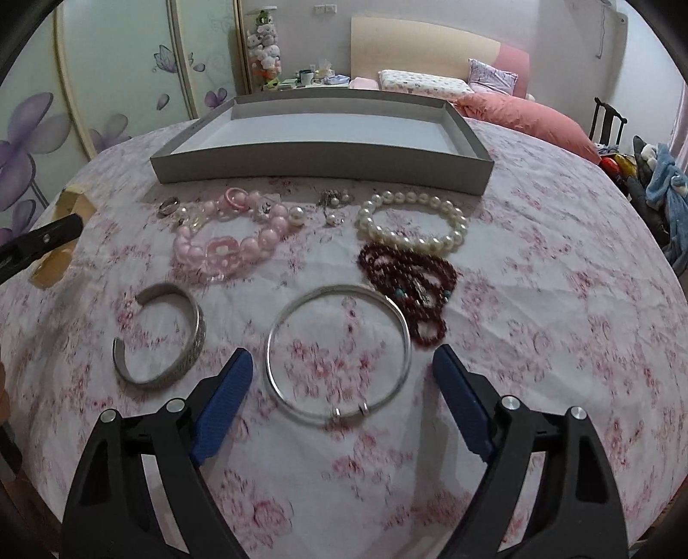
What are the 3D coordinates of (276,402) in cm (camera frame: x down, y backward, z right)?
(5.4, -10.5, -3.0)

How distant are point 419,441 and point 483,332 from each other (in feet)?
0.216

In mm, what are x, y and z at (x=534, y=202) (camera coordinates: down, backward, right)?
(-73, -199, 183)

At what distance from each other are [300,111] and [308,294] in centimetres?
31.1

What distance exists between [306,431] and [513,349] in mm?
111

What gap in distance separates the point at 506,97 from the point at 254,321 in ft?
4.595

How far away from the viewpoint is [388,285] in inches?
5.56

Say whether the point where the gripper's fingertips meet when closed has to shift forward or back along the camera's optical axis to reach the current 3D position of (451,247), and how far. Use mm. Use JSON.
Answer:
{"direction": "forward", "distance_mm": 27}

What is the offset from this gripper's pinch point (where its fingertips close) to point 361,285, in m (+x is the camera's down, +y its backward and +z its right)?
(-0.033, -0.011, 0.008)

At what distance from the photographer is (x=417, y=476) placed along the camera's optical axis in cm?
8.4

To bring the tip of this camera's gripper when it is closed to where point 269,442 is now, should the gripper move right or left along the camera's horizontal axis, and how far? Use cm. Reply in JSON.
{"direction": "left", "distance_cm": 3.2}

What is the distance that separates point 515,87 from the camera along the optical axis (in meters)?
1.373

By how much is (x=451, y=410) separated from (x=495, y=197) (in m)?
0.189

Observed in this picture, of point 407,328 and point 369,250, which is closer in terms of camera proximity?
point 407,328

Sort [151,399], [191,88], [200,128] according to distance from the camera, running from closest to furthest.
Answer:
[151,399] < [200,128] < [191,88]

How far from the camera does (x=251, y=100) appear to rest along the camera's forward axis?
0.320 meters

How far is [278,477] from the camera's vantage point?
0.085 m

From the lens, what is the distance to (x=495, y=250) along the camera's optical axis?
0.159 meters

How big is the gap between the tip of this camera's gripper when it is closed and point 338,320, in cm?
1.7

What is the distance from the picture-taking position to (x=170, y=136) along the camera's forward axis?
1.099 feet

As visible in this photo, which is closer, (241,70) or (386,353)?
(386,353)

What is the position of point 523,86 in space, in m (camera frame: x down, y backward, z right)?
(-1.579, -1.347, 1.467)

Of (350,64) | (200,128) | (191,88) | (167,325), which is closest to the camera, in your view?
(167,325)

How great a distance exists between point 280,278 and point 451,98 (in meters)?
1.800

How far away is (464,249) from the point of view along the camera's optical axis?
0.160 metres

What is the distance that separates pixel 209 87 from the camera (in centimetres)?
122.3

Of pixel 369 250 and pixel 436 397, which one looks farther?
pixel 369 250
